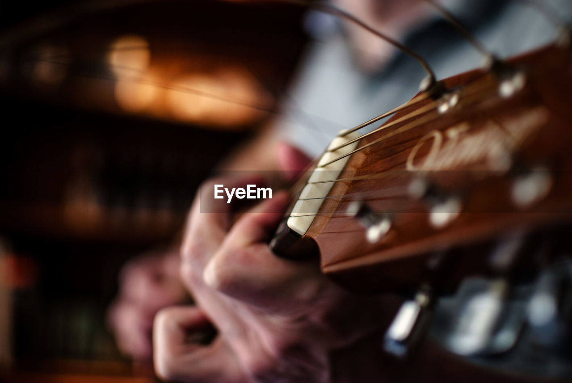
Could you estimate how far the guitar tuning peg at (481, 319) is from the camera?
a. 28 centimetres b. 9 centimetres c. 14 centimetres d. 19 centimetres
Answer:
d
